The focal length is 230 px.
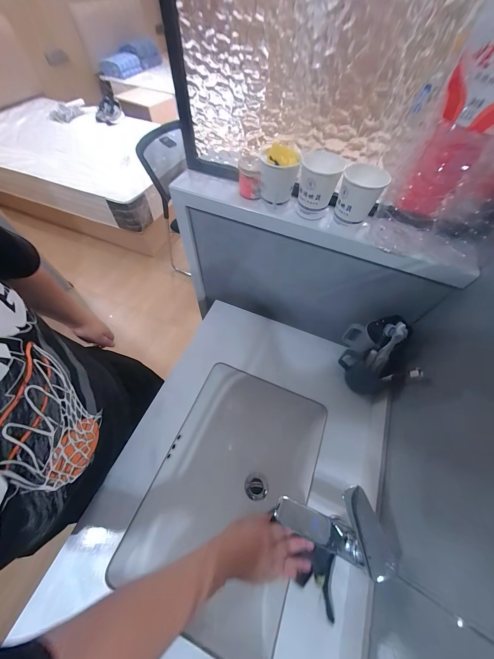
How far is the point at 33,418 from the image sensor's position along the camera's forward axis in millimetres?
229

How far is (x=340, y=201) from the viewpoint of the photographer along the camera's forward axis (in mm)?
386

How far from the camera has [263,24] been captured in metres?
0.292

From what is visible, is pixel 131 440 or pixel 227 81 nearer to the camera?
pixel 227 81

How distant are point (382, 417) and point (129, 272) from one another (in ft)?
7.059

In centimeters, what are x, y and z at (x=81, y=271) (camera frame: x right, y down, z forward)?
(-148.5, -52.2, 202.9)

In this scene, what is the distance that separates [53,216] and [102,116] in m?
0.846

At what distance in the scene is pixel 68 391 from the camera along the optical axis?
27.4cm

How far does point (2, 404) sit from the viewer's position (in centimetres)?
20.3

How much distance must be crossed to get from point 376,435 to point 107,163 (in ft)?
6.990

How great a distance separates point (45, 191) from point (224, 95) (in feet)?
5.683

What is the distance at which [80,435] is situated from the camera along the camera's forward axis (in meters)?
0.289

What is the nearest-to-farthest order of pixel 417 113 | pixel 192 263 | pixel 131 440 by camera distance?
1. pixel 417 113
2. pixel 131 440
3. pixel 192 263

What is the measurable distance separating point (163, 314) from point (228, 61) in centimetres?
153.1

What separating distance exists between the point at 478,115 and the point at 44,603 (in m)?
0.837

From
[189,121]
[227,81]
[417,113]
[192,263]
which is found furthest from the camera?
[192,263]

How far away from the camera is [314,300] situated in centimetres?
62.0

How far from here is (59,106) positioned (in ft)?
5.449

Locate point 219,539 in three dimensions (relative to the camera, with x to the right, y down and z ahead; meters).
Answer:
(-0.044, 0.339, 0.365)

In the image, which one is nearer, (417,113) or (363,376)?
(417,113)

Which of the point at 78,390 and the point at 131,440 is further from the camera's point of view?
the point at 131,440

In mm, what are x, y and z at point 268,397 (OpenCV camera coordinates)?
(54, 173, 576)

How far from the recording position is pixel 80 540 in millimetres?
405
